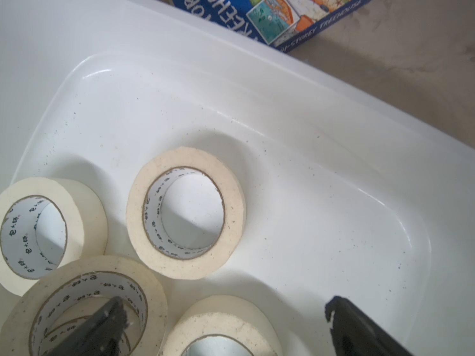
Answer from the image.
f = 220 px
- To crop this photo so the cream masking-tape roll near (107, 276) stays in but the art tape roll near (22, 260) is cut off, which side should I trim from, left or right?
[A] left
[B] right
- A
- Turn the picture a full 360 degrees. Is the cream masking-tape roll near (107, 276) now to the left or right of the art tape roll near (22, 260)?
[A] right
[B] left
- A
